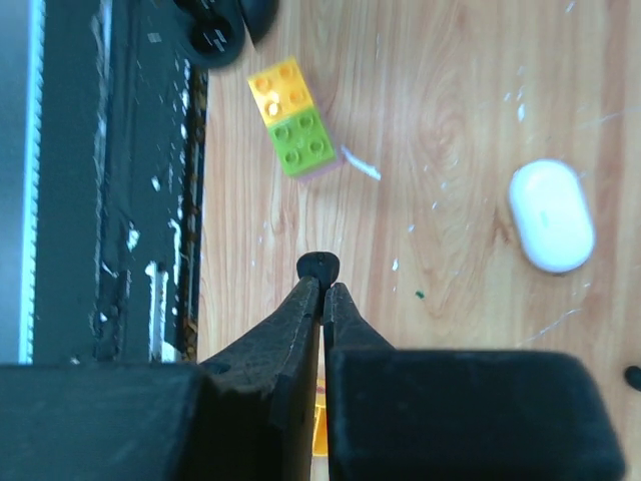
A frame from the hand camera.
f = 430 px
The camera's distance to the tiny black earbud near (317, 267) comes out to 15.1 cm.
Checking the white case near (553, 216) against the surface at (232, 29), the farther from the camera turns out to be the white case near (553, 216).
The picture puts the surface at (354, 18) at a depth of 28.4 cm.
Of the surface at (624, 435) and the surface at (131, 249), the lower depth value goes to the surface at (624, 435).
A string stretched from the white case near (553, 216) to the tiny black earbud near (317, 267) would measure 16.4 cm.
